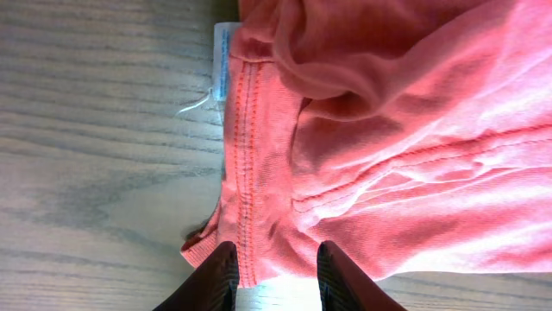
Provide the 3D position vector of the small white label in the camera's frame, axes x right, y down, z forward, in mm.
[-20, -48, 106]

